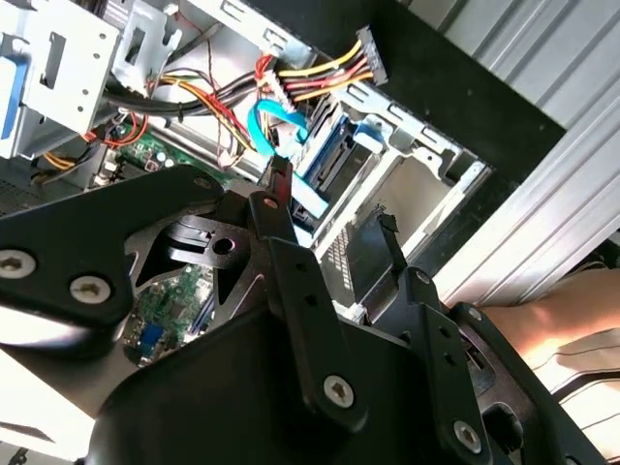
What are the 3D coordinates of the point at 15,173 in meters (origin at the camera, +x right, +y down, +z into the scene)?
(-0.286, -0.055, 0.371)

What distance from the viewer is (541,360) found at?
0.471 metres

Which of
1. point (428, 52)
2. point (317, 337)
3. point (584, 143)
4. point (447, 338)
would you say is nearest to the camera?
point (317, 337)

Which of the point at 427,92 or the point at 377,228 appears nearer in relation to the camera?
the point at 377,228

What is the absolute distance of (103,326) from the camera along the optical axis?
0.198 ft

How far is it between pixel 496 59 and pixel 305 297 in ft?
1.185

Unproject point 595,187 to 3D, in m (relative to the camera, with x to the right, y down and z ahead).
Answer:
(0.306, -0.046, 0.404)

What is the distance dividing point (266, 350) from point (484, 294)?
472mm

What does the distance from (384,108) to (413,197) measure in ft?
0.385

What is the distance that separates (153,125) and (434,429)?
373 mm

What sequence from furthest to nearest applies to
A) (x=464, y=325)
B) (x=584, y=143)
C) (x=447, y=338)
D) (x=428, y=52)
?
1. (x=584, y=143)
2. (x=428, y=52)
3. (x=464, y=325)
4. (x=447, y=338)

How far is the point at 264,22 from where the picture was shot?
0.180 m

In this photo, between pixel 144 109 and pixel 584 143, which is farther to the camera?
pixel 584 143

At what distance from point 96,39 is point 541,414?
0.235 m

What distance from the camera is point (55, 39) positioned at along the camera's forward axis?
0.626 ft

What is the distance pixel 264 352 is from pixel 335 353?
0.043 ft

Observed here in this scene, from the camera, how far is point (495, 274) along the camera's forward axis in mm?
462

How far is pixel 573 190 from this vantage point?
1.335 feet

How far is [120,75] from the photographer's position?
0.297 meters

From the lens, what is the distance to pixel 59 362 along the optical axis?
0.060 m

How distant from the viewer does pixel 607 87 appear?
0.357 metres

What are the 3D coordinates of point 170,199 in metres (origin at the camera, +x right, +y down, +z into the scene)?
(-0.033, -0.008, 0.093)

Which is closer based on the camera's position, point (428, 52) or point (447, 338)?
point (447, 338)
